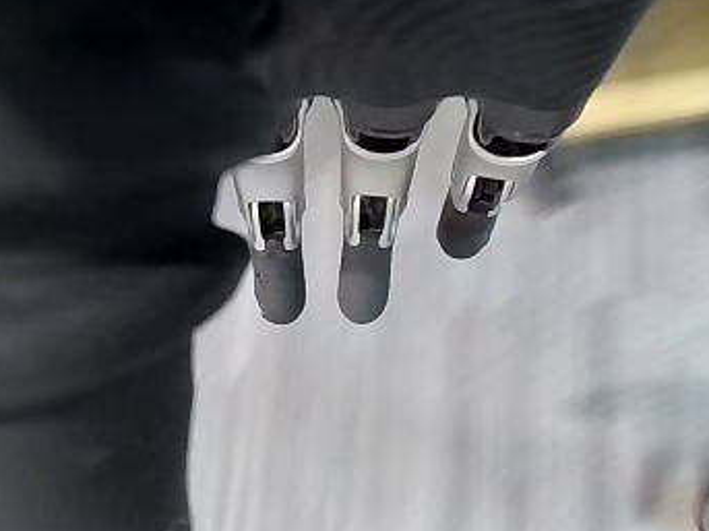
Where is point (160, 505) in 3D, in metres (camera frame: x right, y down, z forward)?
(-0.019, 0.024, 0.059)

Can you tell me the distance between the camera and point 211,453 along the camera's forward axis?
0.724 meters

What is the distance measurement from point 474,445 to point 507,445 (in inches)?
1.24

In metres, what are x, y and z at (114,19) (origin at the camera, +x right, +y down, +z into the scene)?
(-0.016, -0.016, 0.043)

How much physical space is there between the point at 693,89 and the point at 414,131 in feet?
1.534

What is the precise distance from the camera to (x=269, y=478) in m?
0.679

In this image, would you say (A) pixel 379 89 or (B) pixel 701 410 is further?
(B) pixel 701 410

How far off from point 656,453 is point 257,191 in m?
0.515

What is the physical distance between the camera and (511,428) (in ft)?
1.895

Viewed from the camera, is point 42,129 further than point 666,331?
No

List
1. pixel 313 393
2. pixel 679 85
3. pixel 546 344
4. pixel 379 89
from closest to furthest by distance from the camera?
1. pixel 379 89
2. pixel 679 85
3. pixel 546 344
4. pixel 313 393

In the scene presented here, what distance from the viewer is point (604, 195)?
602 millimetres

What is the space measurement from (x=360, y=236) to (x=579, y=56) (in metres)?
0.078

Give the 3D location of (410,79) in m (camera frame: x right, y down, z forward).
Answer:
(0.007, -0.023, 0.081)

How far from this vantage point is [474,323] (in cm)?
62.5

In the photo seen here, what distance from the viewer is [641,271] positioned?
567 millimetres

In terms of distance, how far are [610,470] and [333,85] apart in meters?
0.539

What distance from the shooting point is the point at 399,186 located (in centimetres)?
13.6

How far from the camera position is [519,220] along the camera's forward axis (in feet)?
2.083

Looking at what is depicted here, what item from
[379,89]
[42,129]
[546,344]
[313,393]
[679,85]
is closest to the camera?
[42,129]

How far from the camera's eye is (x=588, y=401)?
0.555 metres

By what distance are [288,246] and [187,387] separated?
0.255 ft

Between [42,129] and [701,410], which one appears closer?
[42,129]
